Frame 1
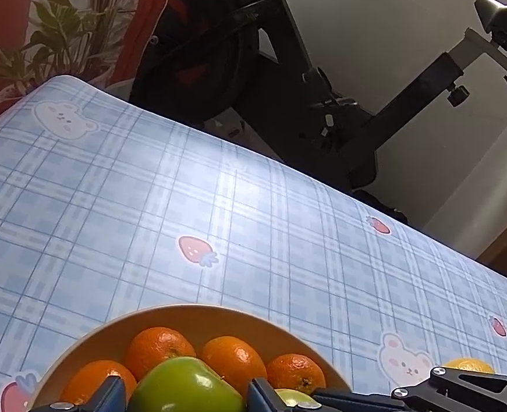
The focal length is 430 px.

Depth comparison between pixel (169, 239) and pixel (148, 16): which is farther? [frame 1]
Pixel (148, 16)
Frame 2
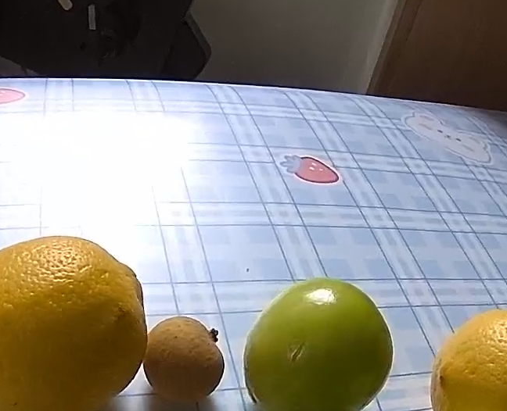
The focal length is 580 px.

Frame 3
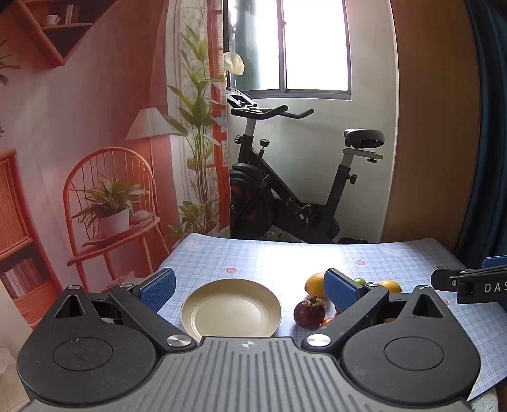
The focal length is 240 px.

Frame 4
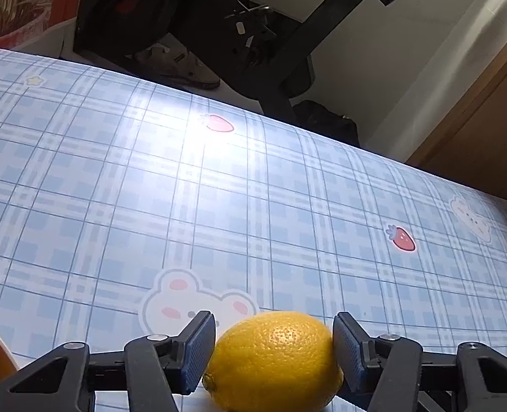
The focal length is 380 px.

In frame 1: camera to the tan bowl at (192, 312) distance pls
7.9 in
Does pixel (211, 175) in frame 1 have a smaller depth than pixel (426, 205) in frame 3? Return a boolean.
True
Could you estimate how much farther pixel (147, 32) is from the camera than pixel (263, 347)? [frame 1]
24.4 in
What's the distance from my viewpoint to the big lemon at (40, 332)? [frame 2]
4.8 in
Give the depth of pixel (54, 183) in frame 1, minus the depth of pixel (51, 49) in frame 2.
-22.6 in
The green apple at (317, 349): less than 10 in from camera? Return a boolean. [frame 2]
True
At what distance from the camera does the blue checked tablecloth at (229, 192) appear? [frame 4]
9.1 in
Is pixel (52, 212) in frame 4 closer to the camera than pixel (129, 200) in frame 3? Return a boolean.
True
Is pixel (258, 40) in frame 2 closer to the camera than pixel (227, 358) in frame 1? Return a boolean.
False
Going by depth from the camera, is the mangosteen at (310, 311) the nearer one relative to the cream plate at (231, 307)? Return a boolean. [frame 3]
True
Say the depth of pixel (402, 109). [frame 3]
19.6 in
